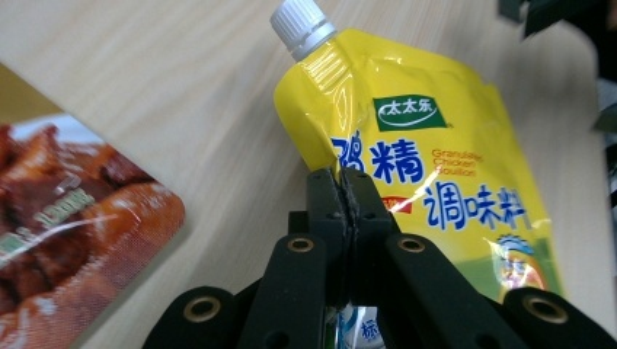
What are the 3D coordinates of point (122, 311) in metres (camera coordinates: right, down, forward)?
(-0.066, 0.049, 0.112)

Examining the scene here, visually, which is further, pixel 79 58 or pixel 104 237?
pixel 79 58

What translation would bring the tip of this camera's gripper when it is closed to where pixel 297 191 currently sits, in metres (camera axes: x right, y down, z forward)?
(-0.015, 0.000, 0.035)

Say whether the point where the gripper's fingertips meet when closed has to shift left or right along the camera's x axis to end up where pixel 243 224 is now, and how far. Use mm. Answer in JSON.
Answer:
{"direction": "left", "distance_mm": 37}

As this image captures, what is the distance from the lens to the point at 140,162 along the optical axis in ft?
0.45

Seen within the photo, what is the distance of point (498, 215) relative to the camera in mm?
135

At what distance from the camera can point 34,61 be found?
5.70 inches

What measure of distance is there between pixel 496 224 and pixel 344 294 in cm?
8.7

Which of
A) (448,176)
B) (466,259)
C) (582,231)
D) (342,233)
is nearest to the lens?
(342,233)

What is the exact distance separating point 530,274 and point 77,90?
20.6 centimetres

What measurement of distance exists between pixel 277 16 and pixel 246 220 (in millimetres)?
95

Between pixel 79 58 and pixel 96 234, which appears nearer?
pixel 96 234

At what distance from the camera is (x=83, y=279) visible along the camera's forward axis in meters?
0.11

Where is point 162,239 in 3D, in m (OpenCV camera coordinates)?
(-0.056, 0.025, 0.120)

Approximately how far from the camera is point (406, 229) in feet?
0.36

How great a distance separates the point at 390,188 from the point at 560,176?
0.467 ft

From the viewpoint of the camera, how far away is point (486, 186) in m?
0.14

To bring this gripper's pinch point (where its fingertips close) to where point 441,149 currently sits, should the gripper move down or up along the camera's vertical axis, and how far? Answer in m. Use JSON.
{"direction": "up", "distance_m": 0.019}

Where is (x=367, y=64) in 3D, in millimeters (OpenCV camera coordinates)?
(27, -51, 146)

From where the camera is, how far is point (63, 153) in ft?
0.41

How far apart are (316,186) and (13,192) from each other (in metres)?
0.11

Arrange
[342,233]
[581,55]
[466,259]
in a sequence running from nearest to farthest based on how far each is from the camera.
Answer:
[342,233]
[466,259]
[581,55]

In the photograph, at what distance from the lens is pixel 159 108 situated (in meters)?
0.15

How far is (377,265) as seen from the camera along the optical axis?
78mm

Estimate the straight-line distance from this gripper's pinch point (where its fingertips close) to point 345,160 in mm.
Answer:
13

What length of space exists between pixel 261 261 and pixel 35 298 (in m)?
0.07

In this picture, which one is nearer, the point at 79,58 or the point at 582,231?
the point at 79,58
